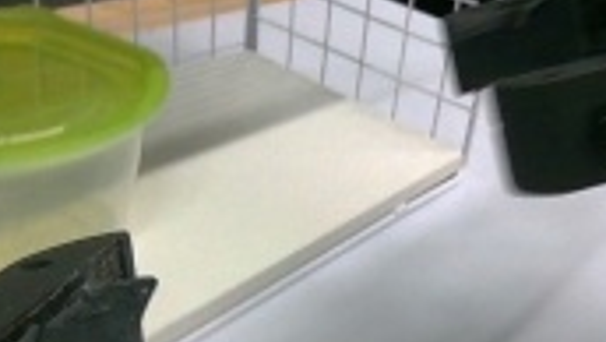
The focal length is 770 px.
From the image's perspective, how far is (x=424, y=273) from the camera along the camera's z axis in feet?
1.055

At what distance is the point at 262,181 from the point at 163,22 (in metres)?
0.213

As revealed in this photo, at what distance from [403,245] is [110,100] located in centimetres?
13.8

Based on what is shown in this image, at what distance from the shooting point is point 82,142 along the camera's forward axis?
0.235m

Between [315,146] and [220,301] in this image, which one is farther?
[315,146]

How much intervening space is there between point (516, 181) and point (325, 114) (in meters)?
0.266

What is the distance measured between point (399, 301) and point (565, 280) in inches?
3.21

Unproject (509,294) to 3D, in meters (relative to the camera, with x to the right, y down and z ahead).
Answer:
(0.087, 0.052, 0.314)

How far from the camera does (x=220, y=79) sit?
431 millimetres

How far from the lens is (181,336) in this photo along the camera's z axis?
0.270m

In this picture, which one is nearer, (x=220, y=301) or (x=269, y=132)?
(x=220, y=301)

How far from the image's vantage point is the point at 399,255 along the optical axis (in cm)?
33.2

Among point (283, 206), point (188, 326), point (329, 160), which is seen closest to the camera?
point (188, 326)

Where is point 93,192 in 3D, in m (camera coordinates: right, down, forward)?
(-0.065, 0.007, 0.259)

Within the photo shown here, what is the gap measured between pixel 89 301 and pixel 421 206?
30.2 centimetres

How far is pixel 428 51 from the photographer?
542 mm

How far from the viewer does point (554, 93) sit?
13.9 cm

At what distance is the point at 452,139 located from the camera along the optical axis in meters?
0.428

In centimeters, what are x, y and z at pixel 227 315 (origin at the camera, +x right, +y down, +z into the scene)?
(-2.7, 5.3, 28.4)

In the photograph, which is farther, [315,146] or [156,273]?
[315,146]

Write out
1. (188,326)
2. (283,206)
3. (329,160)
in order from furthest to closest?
(329,160) → (283,206) → (188,326)

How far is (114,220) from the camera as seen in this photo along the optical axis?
282 millimetres
